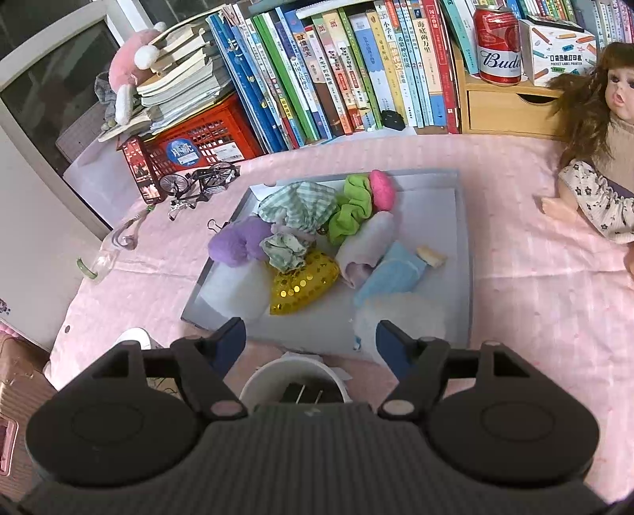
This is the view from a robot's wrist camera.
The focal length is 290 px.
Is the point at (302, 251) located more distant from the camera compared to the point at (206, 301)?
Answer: nope
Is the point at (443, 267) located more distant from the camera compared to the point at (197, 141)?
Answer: nope
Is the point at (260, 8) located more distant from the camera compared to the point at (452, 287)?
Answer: yep
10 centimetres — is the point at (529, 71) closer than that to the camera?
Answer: nope
